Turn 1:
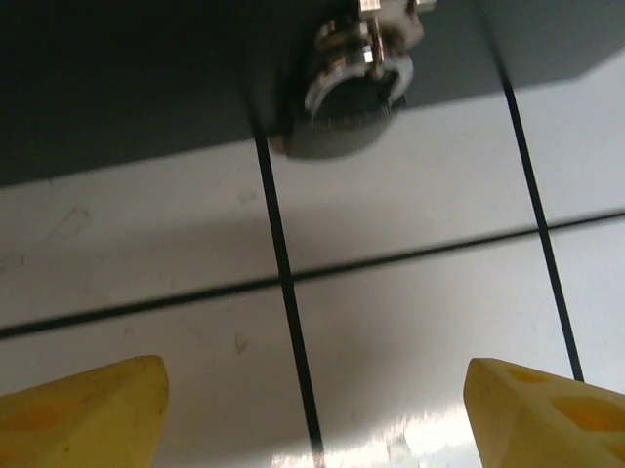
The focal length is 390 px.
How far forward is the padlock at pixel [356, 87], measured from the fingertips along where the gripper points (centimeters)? 3.3
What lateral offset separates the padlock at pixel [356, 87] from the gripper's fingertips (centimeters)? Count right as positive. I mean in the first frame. 1.0
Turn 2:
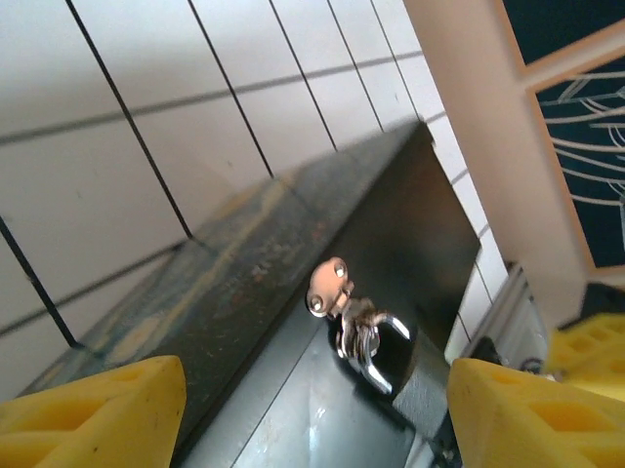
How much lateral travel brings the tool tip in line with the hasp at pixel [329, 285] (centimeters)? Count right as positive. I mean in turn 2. 0.5
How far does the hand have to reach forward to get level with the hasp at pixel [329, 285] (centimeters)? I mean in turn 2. 4.1
